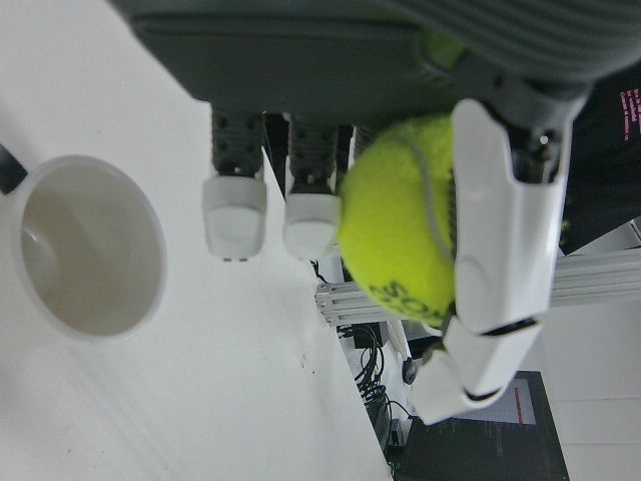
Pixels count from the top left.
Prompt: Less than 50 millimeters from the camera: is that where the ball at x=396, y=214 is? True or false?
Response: False

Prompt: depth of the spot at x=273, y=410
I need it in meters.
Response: 0.521 meters

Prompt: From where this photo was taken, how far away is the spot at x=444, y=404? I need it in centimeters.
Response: 10.9 centimeters

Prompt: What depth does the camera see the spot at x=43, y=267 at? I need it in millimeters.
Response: 268 millimeters

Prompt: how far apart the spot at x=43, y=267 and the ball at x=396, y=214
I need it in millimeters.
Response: 242 millimeters

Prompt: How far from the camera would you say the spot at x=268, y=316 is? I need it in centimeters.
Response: 53.2 centimeters

